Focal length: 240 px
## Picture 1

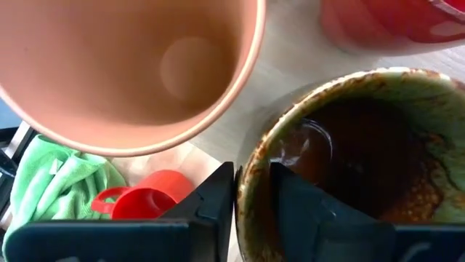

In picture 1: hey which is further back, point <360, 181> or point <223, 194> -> Point <360, 181>.
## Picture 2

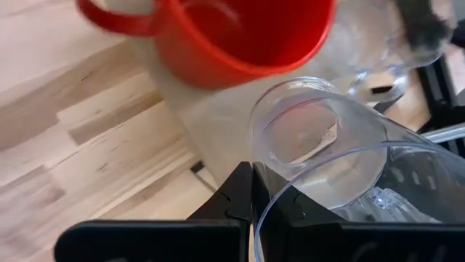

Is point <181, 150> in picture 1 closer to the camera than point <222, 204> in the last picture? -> No.
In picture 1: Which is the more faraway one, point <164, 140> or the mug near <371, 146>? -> The mug near <371, 146>.
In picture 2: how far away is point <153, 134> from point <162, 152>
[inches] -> 1.1 inches.
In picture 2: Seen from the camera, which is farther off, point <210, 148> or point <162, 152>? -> Point <162, 152>.
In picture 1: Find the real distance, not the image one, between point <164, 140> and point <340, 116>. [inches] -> 4.5 inches.
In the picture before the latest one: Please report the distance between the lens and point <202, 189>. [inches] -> 2.9 inches.
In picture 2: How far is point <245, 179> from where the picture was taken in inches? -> 3.2 inches.
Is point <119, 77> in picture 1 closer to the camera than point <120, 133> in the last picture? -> Yes.
